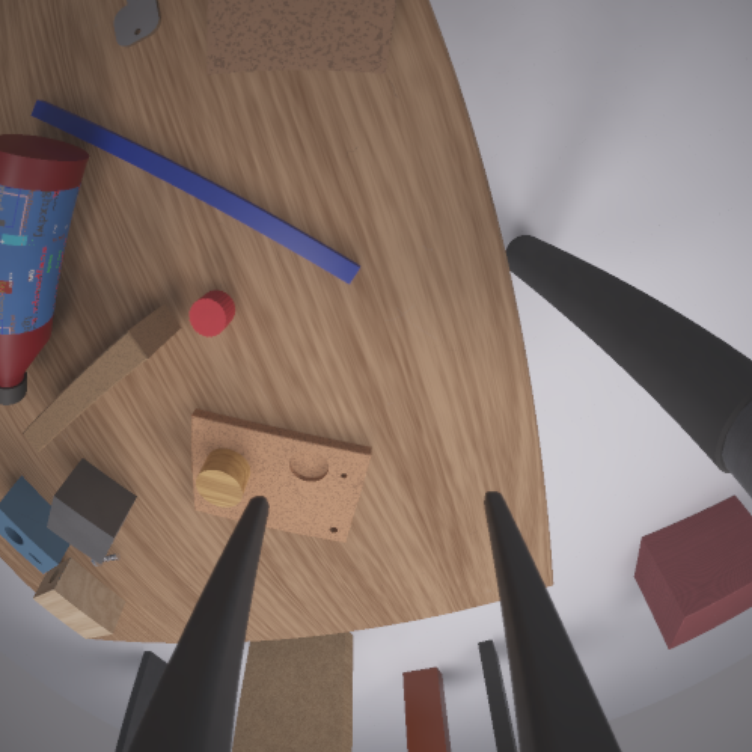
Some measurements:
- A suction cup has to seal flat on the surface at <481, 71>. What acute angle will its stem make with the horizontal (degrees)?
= 90
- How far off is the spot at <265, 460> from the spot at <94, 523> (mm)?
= 142
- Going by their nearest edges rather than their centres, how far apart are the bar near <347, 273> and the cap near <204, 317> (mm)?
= 39
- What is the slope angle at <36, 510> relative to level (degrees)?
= 90
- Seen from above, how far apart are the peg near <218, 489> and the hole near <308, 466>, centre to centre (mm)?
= 54
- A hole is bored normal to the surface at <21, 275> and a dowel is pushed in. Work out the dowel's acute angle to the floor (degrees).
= 36
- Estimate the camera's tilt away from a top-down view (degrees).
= 27
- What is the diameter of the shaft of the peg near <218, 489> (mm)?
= 31
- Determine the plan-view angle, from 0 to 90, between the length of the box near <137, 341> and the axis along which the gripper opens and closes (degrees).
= 26
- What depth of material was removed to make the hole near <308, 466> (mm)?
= 4
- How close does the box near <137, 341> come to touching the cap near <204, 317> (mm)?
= 15
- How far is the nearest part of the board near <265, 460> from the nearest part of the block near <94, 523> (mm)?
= 55
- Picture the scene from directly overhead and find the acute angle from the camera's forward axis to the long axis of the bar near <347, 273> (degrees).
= 58
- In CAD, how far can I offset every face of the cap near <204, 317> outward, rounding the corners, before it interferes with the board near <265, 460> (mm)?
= 57
